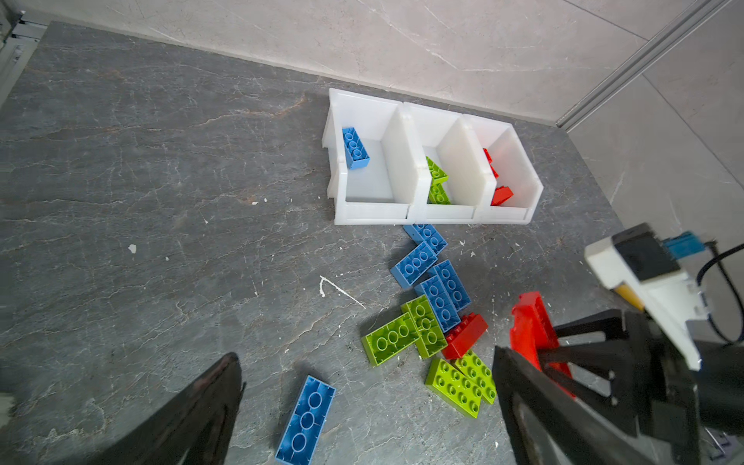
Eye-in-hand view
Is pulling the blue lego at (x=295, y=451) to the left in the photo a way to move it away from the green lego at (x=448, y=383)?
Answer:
yes
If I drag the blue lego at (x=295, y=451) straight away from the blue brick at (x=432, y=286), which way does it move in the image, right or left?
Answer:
left
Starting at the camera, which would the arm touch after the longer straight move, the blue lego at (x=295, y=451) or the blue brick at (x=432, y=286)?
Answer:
the blue brick
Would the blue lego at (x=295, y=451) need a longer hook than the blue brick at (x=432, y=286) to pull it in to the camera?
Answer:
no
